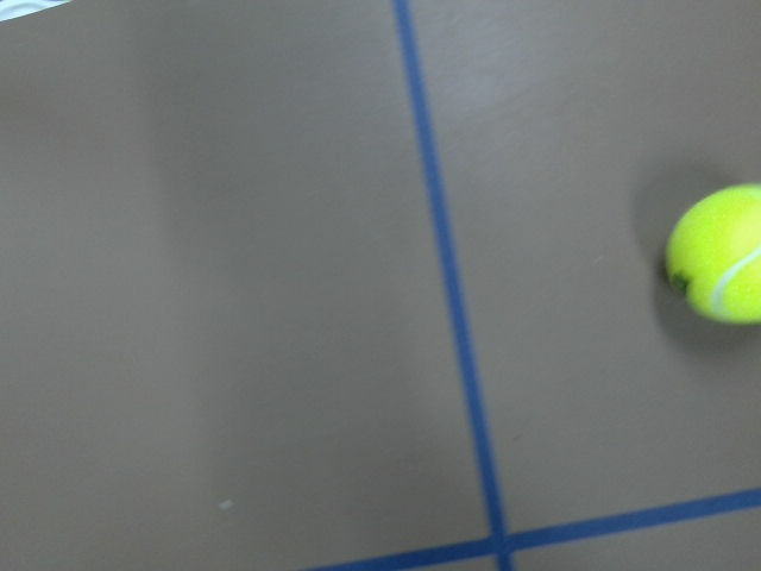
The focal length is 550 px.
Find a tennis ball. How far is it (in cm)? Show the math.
Location: (715, 243)
Edge pixels: (713, 194), (713, 318)
Size in pixels = 318 - 194 = 124 px
True size ≈ 6.4 cm
Depth = focal length × true size / size in pixels = 550 × 6.4 / 124 = 28.4 cm
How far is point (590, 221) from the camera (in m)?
0.332
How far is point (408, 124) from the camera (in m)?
0.349
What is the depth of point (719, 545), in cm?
31.1
